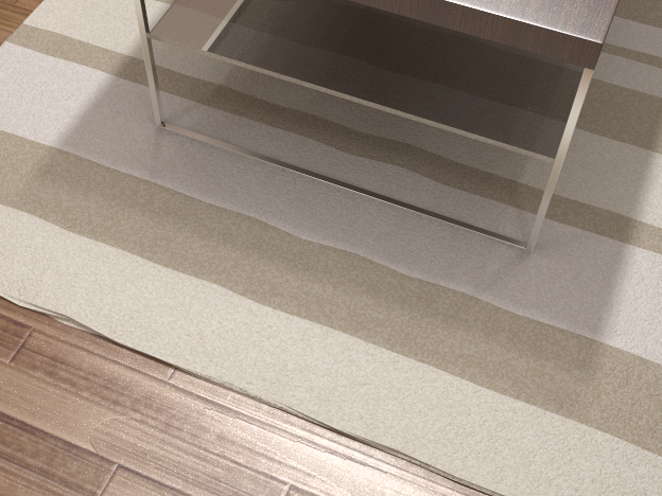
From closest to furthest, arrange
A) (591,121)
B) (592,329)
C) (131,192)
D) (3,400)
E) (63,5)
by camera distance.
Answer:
(3,400) < (592,329) < (131,192) < (591,121) < (63,5)

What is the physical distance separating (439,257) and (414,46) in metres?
0.42

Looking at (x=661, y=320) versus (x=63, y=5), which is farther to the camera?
(x=63, y=5)

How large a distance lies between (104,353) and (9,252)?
1.02ft

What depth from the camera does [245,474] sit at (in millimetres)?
1613

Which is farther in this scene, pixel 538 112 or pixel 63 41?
pixel 63 41

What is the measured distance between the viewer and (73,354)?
1739 mm

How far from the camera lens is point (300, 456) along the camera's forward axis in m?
1.64

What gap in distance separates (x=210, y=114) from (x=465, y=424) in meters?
0.90

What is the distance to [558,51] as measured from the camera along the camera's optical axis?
4.89 ft

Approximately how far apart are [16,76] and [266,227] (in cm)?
73

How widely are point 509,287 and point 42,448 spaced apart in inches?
36.1

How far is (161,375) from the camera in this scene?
1.72 m

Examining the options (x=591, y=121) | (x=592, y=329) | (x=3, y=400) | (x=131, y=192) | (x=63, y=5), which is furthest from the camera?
(x=63, y=5)

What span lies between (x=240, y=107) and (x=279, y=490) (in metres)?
0.90

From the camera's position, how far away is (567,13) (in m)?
1.49

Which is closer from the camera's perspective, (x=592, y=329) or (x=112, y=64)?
(x=592, y=329)

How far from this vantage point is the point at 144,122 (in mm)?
2078

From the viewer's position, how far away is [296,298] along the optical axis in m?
1.82

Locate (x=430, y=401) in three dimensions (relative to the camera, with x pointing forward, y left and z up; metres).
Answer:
(1.70, -0.18, -0.27)

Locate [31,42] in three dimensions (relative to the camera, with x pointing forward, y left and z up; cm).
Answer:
(223, 72, 49)

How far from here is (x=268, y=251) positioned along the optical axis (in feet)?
6.18

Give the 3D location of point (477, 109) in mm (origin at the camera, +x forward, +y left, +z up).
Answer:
(1761, -274, 259)
